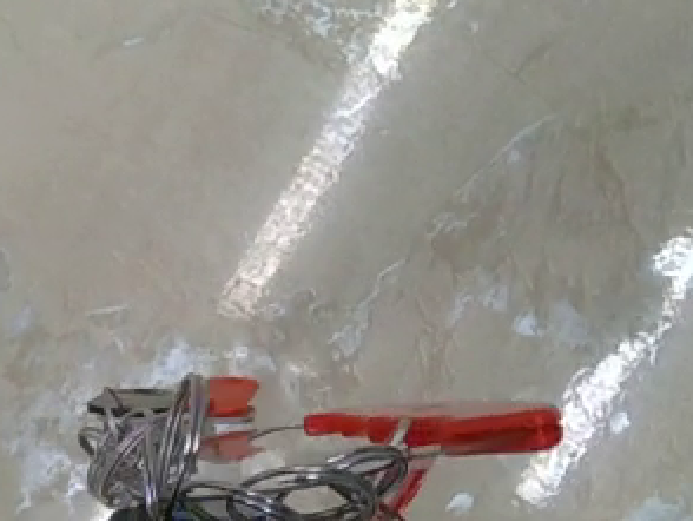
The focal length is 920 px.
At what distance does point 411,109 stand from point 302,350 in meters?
0.107

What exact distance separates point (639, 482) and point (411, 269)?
125mm

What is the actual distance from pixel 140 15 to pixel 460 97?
13.8 centimetres

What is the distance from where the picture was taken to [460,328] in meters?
0.386

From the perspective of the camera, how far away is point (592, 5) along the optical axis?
15.47 inches

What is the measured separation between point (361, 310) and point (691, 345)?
13.0cm

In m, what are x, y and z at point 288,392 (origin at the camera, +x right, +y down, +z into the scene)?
(-0.025, 0.056, 0.385)

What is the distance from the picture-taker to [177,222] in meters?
0.391

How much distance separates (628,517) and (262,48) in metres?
0.243

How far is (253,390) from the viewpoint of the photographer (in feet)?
1.231

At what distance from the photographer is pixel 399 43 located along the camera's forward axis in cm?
39.4

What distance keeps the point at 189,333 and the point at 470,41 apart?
0.164 metres

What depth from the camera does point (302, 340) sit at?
38.7cm

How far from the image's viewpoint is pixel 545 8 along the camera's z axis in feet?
1.290

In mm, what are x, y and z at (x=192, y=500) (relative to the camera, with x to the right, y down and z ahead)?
(-24, 38, 141)

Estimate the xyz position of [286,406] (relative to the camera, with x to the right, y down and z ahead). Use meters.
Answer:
(-0.025, 0.062, 0.385)

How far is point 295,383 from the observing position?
1.264 ft

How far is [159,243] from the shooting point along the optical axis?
0.390m
